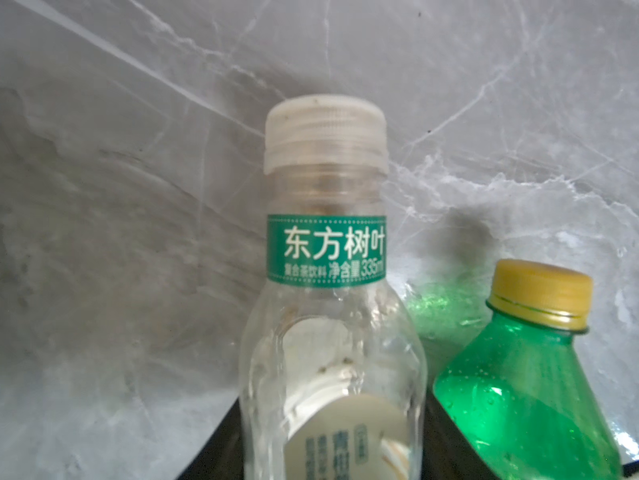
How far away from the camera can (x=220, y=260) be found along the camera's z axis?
11.6cm

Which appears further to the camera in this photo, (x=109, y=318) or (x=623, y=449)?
(x=623, y=449)

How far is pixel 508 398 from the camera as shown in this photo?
3.55 inches

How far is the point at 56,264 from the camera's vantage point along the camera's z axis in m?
0.110

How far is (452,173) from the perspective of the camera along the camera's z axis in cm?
12.0

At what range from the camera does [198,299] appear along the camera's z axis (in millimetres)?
117

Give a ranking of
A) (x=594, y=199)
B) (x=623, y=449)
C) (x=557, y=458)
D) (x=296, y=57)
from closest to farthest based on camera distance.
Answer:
1. (x=557, y=458)
2. (x=296, y=57)
3. (x=594, y=199)
4. (x=623, y=449)

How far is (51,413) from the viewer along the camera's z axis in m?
0.118

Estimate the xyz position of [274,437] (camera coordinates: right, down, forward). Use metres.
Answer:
(-0.011, 0.046, 0.068)

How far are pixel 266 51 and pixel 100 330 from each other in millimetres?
125

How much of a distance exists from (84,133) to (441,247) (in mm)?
152

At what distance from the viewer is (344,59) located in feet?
0.359

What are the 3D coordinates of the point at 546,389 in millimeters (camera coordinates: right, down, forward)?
(76, 47, 86)

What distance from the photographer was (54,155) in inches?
4.13

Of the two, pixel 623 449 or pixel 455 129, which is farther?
pixel 623 449

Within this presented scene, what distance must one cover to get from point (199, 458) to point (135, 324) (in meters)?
0.074

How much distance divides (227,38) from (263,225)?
68 millimetres

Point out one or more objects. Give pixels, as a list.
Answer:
- clear tea bottle (327, 332)
